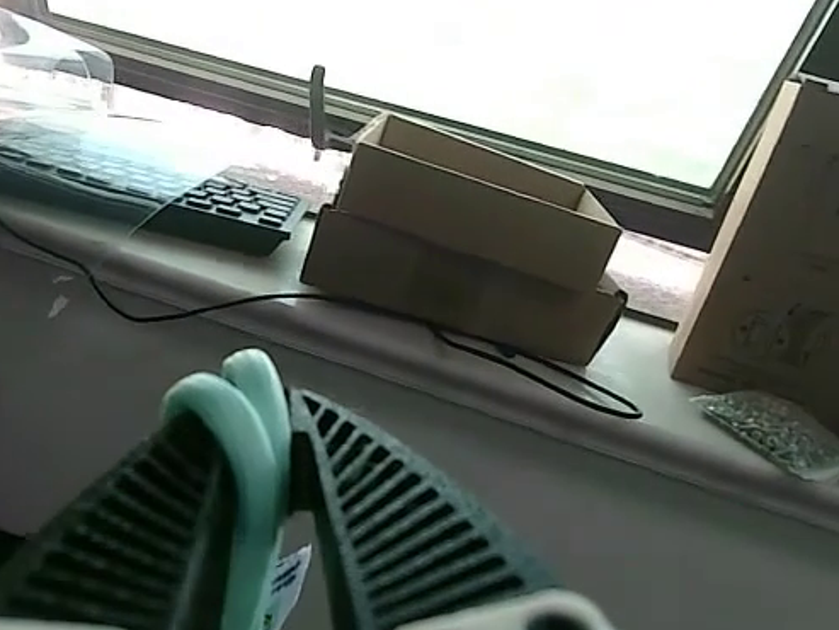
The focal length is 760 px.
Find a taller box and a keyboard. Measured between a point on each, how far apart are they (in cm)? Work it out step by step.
Taller box: at (417, 179), depth ≈ 43.7 cm
Keyboard: at (36, 162), depth ≈ 53.6 cm
Difference in the image plane ≈ 25.8 cm
Depth difference = 53.6 - 43.7 = 9.9 cm
Total distance = sqrt(difference in the image plane^2 + depth difference^2) = sqrt(25.8^2 + 9.9^2) = 27.6 cm
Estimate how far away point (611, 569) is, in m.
0.459
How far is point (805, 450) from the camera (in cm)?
42.4
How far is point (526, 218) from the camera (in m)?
0.434
